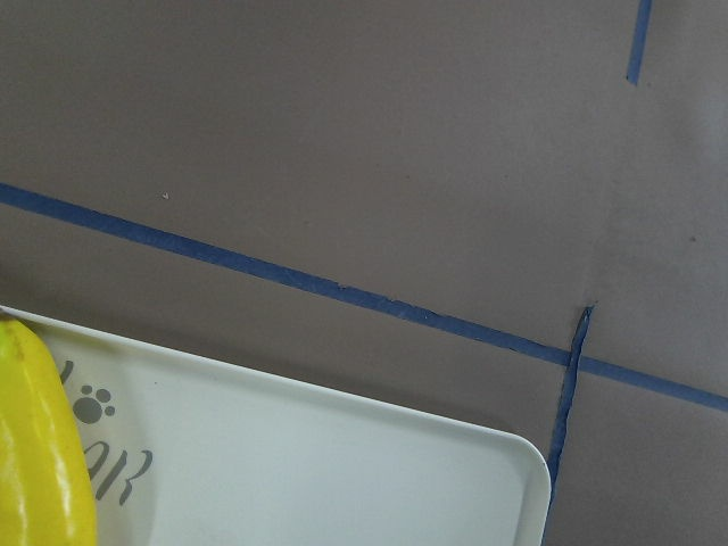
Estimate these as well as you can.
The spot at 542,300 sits 35.0 cm from the camera.
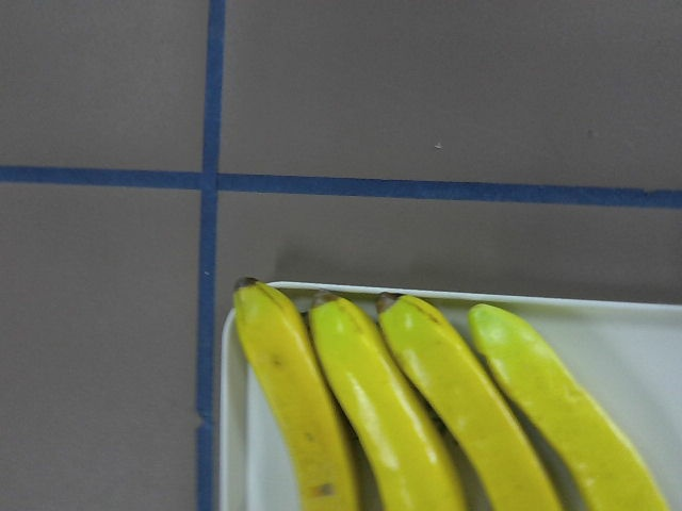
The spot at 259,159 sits 28.1 cm from the camera.
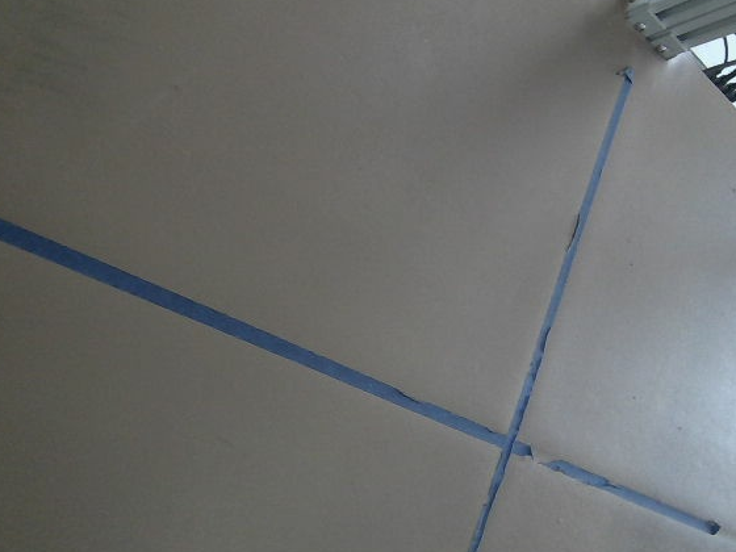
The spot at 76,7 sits 32.1 cm from the camera.
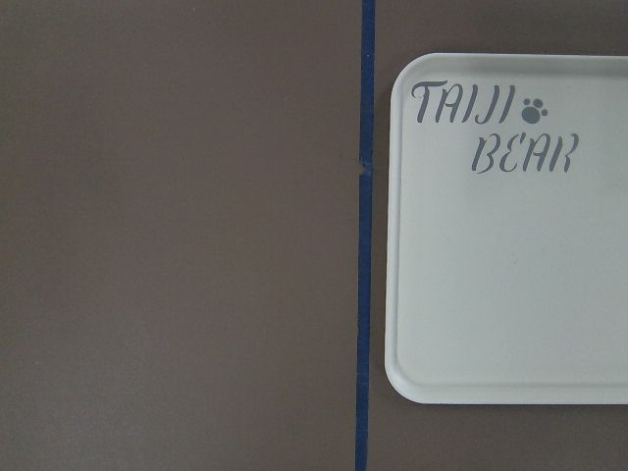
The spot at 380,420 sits 37.2 cm from the camera.
